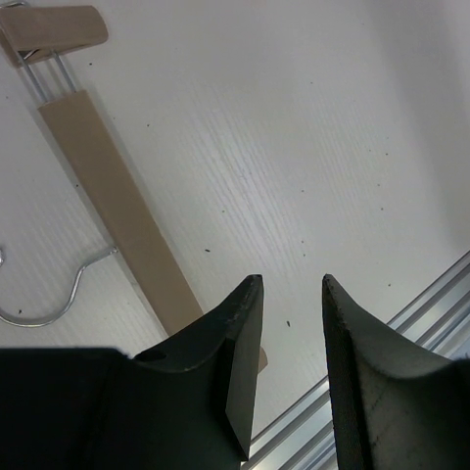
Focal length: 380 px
The silver hook seen at [13, 320] is on the left or the right of the end effector? -> left
How far ahead of your fingertips is the silver hook seen at [13, 320], counting only the way the gripper faces, in inches? -> 0.9
